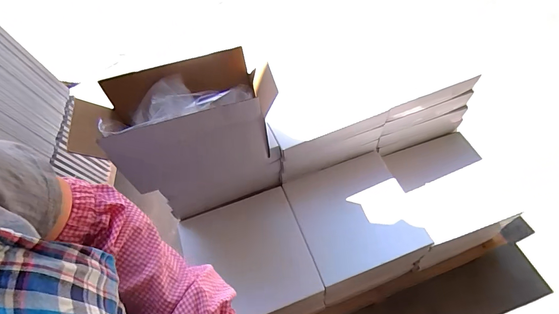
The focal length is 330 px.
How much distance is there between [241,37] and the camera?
72.4 cm

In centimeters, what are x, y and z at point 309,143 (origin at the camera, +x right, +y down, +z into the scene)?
(7.8, -3.7, 87.9)

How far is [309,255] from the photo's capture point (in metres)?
0.875

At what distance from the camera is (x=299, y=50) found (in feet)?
2.490

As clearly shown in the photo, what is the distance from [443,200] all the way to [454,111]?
298mm

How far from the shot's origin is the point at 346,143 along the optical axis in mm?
956

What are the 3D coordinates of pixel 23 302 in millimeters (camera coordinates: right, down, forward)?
(-127, 72, 165)

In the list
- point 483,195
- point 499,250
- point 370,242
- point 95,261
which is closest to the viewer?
point 95,261

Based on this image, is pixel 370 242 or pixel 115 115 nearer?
pixel 115 115

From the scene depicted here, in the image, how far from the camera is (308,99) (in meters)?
0.948

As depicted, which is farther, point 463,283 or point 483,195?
point 463,283

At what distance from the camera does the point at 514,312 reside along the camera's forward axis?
44.73 inches

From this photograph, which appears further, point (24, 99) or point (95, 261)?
point (24, 99)

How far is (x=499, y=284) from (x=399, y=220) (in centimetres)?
69.2

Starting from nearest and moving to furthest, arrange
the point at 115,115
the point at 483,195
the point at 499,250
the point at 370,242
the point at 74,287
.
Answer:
the point at 74,287, the point at 115,115, the point at 370,242, the point at 483,195, the point at 499,250

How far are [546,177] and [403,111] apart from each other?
946 millimetres

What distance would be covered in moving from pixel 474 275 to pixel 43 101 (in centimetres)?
165.3

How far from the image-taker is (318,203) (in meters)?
0.946

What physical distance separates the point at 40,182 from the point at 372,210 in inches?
32.02

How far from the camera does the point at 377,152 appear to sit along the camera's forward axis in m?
1.047

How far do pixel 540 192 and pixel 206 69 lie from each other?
1469mm

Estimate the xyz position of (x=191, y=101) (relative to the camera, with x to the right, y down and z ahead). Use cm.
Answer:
(-17.6, -11.2, 67.1)

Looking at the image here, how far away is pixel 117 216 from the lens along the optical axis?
1.122ft
